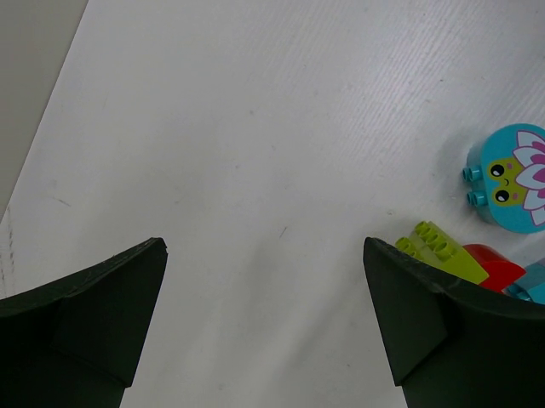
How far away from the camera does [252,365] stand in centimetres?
28.0

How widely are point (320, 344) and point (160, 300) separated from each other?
149mm

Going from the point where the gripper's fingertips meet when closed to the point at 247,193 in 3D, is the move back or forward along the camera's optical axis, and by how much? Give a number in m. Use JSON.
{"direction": "forward", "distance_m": 0.122}

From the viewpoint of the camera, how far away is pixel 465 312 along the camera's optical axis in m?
0.07

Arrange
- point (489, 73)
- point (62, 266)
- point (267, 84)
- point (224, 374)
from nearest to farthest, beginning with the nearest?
1. point (489, 73)
2. point (267, 84)
3. point (224, 374)
4. point (62, 266)

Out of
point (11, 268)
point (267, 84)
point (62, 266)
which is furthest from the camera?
point (11, 268)

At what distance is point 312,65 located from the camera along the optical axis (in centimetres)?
24.9

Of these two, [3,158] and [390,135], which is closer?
[390,135]

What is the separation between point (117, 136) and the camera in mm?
307

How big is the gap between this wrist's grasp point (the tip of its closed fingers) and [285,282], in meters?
0.12

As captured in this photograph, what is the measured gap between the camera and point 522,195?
7.40 inches

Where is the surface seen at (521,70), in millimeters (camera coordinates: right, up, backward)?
(157, 88, -210)

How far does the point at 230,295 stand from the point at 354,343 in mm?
107

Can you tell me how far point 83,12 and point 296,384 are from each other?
38.5 centimetres

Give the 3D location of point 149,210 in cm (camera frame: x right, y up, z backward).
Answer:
(-11.4, -0.2, -30.1)

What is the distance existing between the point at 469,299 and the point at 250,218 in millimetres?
206

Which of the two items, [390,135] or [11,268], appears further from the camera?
[11,268]

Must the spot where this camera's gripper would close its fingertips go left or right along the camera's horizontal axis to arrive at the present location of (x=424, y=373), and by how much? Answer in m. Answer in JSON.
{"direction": "right", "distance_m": 0.047}

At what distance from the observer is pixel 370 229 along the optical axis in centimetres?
24.5

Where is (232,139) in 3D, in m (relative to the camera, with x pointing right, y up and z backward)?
(-0.035, 0.056, -0.273)

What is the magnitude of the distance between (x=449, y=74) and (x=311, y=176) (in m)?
0.12

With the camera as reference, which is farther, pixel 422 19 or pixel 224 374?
pixel 224 374

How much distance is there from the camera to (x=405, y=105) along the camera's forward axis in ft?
0.76

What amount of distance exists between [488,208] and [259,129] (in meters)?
0.17

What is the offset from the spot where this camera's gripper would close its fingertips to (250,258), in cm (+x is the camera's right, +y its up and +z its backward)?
(-1.4, -2.5, -12.5)

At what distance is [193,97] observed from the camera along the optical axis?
0.28 meters

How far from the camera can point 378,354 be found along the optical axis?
0.25 meters
